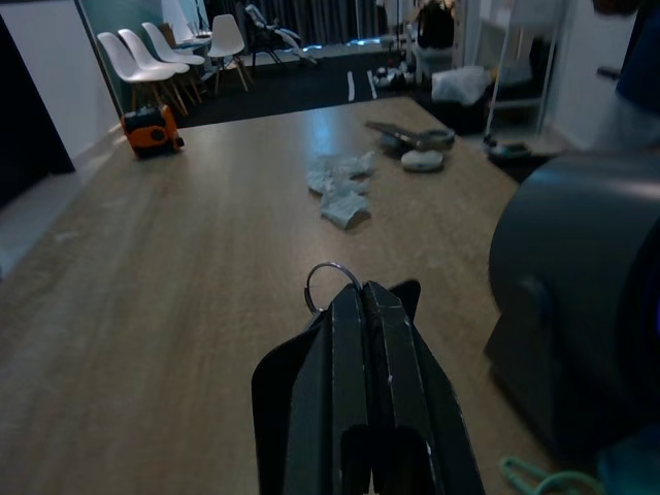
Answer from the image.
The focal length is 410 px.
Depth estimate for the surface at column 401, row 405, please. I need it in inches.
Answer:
2.7 in
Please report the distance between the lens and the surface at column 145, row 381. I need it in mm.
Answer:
345 mm
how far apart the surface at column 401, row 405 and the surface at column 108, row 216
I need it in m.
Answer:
0.645 m
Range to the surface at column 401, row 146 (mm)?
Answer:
665 mm
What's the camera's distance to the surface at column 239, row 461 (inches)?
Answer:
11.1 in
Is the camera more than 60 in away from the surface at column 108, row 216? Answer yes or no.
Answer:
No
